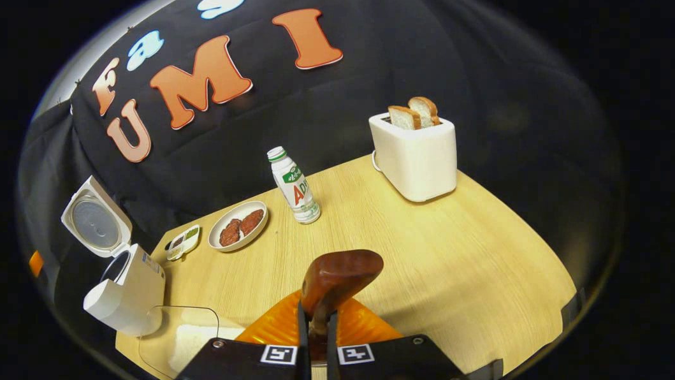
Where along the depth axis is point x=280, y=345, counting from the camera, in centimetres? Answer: 6.4 cm
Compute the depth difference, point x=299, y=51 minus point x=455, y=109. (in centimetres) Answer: -13.1 cm
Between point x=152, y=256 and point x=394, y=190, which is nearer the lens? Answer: Point x=394, y=190
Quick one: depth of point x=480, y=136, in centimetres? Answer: 66.9 cm
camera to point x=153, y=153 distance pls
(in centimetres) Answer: 58.1 cm
